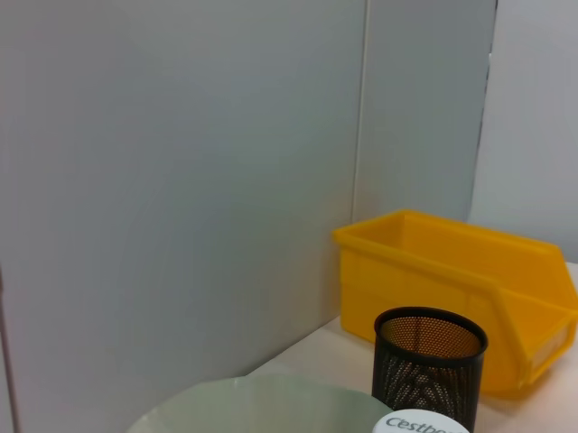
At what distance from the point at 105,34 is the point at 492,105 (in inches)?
28.16

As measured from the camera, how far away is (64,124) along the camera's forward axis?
0.34 meters

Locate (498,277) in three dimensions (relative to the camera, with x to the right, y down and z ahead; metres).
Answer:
(0.236, 0.064, 0.606)

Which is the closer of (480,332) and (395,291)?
(480,332)

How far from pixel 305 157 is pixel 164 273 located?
0.19 meters

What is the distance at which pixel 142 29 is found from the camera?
373 mm

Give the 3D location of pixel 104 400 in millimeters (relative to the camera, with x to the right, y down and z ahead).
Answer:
(-134, 138, 418)

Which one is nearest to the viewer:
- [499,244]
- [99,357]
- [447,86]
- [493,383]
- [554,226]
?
[99,357]

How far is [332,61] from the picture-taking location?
551 mm

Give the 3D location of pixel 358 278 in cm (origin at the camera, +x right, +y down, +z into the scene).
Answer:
(8.2, 6.4, 58.9)

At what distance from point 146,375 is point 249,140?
21.4cm

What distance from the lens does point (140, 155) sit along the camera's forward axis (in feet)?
1.29

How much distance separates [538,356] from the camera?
494 millimetres

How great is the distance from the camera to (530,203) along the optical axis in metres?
0.92

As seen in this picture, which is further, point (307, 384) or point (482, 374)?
point (482, 374)

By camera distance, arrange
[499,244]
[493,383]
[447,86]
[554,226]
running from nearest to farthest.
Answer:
[493,383]
[499,244]
[447,86]
[554,226]

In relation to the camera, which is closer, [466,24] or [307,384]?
[307,384]

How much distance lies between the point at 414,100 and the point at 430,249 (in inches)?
7.70

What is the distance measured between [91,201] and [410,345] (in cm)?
28.0

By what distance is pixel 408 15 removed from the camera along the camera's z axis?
65.1 centimetres

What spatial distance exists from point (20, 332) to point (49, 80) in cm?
15.9

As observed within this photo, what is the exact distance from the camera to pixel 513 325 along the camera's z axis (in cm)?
47.3

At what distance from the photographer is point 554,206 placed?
2.997 ft
